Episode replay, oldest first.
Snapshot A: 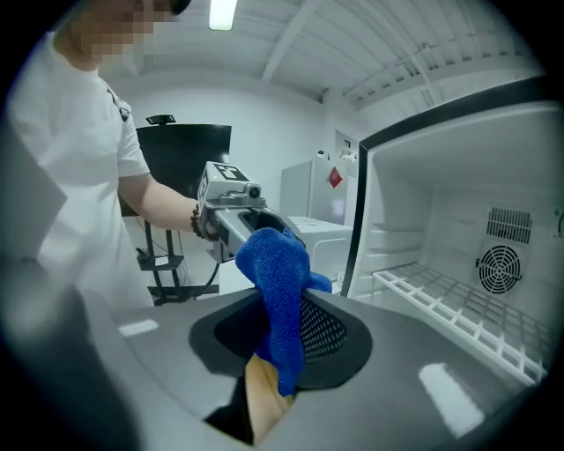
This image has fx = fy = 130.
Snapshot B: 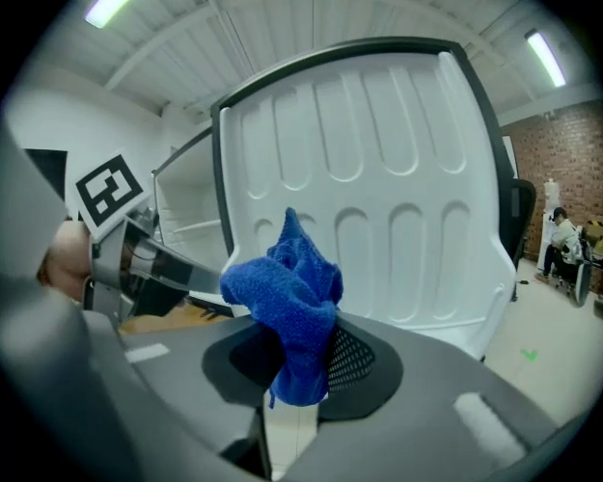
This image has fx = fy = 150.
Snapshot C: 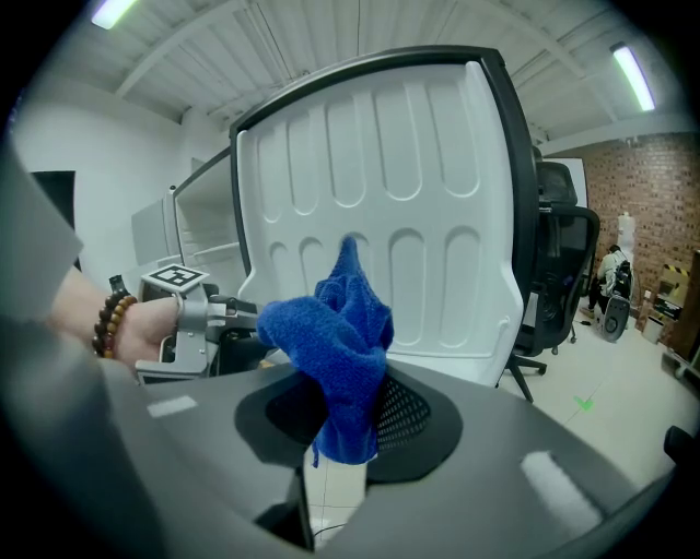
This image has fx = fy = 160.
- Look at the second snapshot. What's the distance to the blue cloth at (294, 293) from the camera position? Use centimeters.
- 6.3 cm
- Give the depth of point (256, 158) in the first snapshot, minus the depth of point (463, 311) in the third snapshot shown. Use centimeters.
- 118.4 cm
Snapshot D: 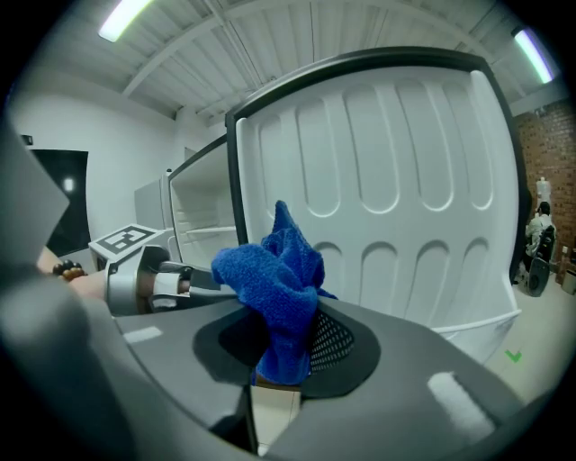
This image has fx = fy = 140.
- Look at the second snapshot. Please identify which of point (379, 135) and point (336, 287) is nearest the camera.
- point (336, 287)
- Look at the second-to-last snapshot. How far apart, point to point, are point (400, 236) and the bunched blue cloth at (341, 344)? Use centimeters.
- 14.4 cm
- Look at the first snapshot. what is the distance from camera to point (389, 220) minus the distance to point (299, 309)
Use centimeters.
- 10.9 cm
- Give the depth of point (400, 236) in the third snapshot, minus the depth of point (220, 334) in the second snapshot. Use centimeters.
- 12.6 cm
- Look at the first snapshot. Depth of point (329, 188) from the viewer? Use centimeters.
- 114.2 cm
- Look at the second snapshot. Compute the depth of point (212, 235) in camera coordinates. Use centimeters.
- 57.6 cm
